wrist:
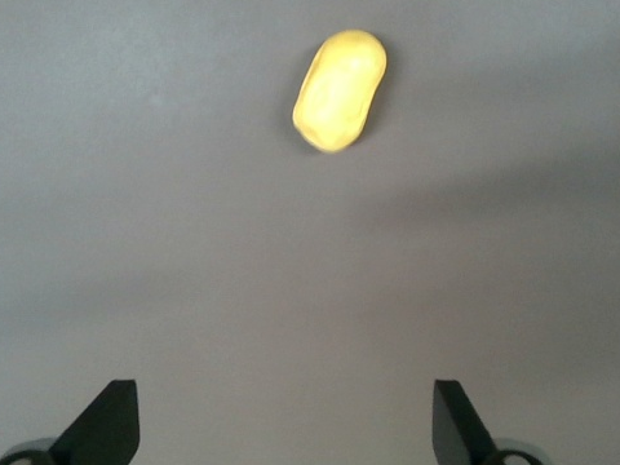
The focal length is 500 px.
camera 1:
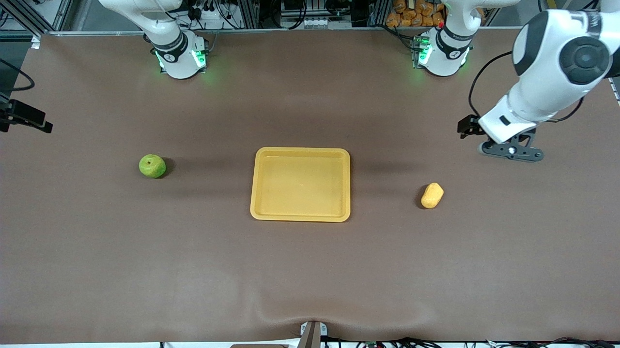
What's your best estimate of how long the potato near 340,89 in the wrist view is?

Measured end to end, the potato near 340,89 in the wrist view is approximately 9.5cm.

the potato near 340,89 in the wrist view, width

The potato near 340,89 in the wrist view is roughly 5.5cm across.

